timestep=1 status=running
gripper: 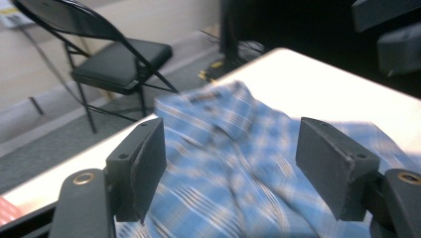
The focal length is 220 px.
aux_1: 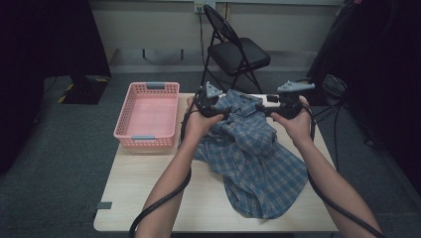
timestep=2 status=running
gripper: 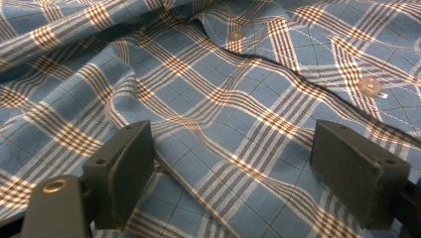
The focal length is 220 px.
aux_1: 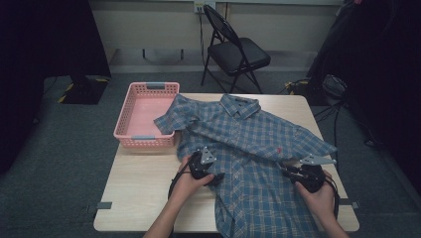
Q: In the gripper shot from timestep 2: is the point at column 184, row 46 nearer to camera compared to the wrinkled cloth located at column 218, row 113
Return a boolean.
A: False
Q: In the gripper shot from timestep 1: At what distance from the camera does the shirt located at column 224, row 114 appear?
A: 34.1 centimetres
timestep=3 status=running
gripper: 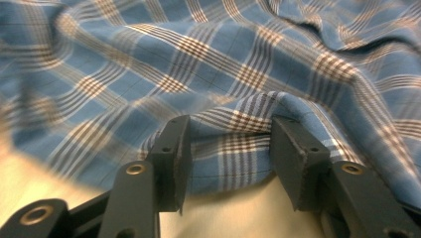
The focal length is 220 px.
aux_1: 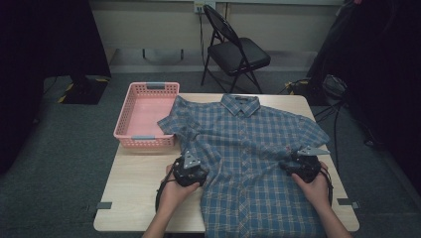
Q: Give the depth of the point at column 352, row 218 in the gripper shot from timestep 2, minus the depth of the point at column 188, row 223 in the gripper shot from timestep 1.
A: -10.2 centimetres
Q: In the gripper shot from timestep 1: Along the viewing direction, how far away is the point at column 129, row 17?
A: 132.2 centimetres
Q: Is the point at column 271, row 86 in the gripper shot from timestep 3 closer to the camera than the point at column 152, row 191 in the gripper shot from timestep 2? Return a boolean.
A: False
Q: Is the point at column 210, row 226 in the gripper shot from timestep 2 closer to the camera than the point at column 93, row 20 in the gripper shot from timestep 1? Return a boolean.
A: True
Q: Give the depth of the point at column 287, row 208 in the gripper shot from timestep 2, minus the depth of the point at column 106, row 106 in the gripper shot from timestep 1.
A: -136.1 centimetres
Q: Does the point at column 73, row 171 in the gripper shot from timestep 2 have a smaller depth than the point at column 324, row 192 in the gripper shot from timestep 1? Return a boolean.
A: False
